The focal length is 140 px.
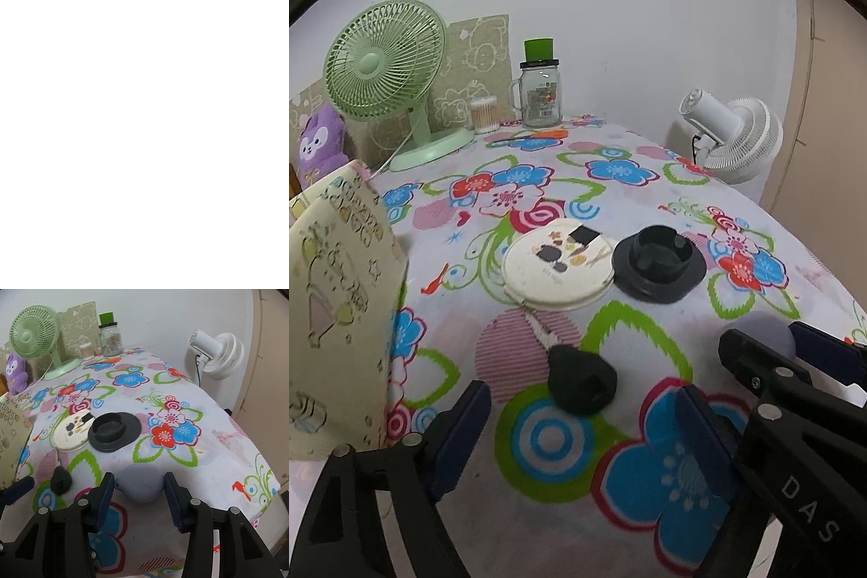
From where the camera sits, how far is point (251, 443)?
0.501 ft

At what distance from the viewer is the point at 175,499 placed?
0.081 m

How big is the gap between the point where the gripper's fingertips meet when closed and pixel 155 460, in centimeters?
3.1

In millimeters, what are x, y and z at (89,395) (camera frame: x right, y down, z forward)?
(-114, -81, 262)

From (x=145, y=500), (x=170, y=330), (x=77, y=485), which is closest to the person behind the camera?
(x=145, y=500)

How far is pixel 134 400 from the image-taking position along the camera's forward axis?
9.09 inches

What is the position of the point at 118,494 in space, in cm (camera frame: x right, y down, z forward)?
(-2.5, 6.0, 12.4)

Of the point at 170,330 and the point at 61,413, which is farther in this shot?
the point at 170,330

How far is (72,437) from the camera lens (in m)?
0.171

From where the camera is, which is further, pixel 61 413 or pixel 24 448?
pixel 61 413

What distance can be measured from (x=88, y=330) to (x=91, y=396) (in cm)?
46.5

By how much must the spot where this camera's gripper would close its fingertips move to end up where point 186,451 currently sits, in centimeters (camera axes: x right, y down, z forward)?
(5.4, -2.3, 2.7)

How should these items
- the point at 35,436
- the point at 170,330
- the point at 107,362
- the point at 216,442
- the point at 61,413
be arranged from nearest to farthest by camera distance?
1. the point at 216,442
2. the point at 35,436
3. the point at 61,413
4. the point at 107,362
5. the point at 170,330

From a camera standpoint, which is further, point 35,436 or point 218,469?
point 35,436

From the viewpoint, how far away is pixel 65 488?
12.6 centimetres

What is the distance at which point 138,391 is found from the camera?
0.249m

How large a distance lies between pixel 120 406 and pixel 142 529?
0.181 meters

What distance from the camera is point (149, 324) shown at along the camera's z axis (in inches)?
20.24

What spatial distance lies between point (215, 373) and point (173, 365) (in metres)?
0.263

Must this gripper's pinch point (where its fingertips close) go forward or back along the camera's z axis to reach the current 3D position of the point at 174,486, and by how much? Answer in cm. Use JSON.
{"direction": "back", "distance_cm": 3.4}

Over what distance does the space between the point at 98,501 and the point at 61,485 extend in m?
0.087

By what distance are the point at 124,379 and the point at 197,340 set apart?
453mm

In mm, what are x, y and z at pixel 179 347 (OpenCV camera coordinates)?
(200, -481, 641)

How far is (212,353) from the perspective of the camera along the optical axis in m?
0.519

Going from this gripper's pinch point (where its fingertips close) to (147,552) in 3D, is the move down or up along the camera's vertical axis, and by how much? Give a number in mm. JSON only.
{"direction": "down", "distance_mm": 57}

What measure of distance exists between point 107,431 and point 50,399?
23.7 centimetres

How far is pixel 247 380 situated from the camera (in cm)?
82.2
